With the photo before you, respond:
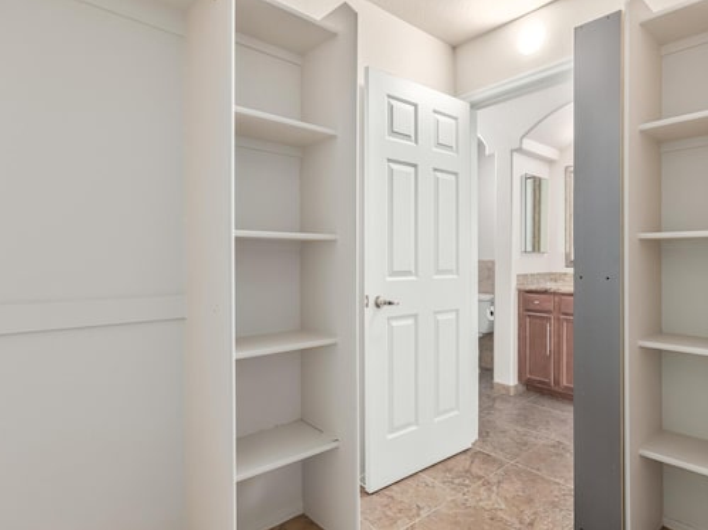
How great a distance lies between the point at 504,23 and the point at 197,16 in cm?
174

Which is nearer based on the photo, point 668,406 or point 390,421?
point 668,406

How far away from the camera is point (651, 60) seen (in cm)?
172

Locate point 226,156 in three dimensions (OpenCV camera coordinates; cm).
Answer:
(-40, -35, 146)

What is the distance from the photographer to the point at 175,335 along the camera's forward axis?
5.68ft

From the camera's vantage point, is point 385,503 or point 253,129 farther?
point 385,503

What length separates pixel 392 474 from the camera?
2323mm

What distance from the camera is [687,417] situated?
1760 millimetres

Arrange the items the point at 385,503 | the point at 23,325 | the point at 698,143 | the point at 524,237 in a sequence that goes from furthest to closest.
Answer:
the point at 524,237
the point at 385,503
the point at 698,143
the point at 23,325

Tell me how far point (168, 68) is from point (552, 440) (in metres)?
2.95

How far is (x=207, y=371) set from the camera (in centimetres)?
157

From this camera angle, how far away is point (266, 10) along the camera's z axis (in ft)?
5.52

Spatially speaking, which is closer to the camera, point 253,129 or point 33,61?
point 33,61

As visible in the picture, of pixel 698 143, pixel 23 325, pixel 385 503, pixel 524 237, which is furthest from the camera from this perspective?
pixel 524 237

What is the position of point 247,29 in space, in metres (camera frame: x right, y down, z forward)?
(-0.42, -0.95, 1.83)

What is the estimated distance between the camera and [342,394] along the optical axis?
1.82m

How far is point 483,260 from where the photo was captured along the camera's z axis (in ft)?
16.4

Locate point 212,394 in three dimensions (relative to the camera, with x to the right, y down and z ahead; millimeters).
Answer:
(-478, 444, 1551)

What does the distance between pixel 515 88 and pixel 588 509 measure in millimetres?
2152

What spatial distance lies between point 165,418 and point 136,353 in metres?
0.27

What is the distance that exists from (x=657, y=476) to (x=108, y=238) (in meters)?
2.39

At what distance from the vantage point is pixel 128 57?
163 cm

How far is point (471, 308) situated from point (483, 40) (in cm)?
165
